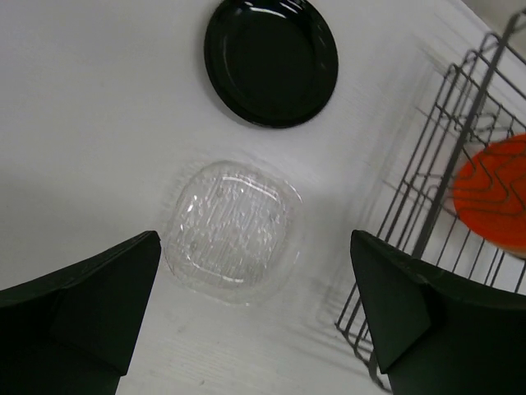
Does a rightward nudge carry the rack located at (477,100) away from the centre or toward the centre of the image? away from the centre
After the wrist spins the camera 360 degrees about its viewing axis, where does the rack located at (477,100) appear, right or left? right
